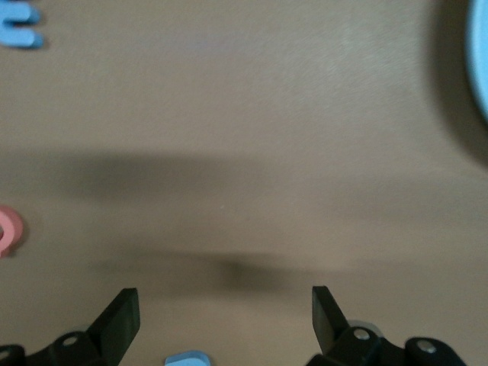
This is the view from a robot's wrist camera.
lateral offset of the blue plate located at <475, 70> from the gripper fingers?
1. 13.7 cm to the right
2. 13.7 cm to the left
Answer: 1.
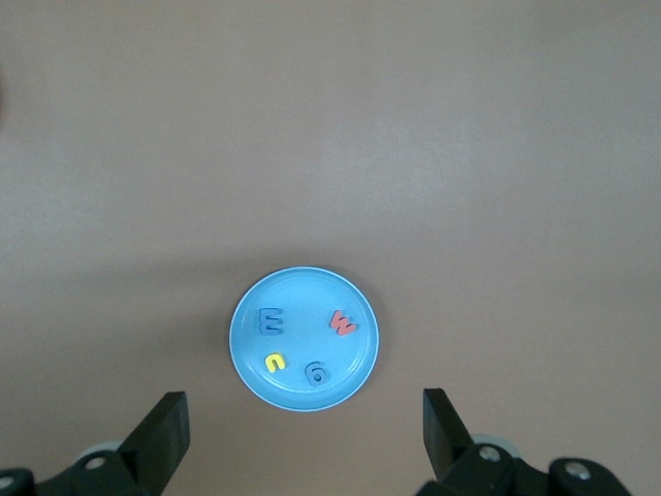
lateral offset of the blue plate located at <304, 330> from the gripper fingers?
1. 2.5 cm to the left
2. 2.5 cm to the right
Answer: 1.
